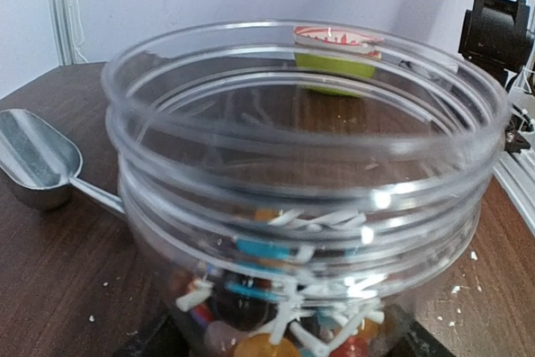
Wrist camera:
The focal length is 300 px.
**whats the distance to the scoop seen at <31, 154> from the gripper fingers
[mm]**
approx. 213 mm

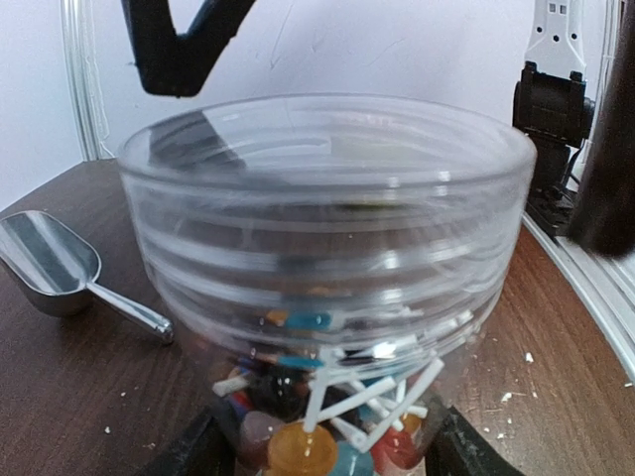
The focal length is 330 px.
**whats the distance to the scoop seen at <54, 265> from the gripper fingers
[mm]**
approx. 217 mm

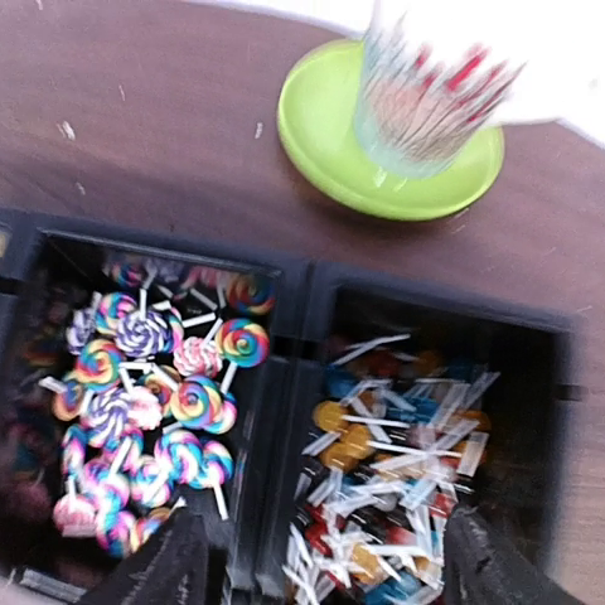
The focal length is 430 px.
**whats the distance to the green saucer seen at <319, 91> from the gripper fingers
[mm]**
approx. 266 mm

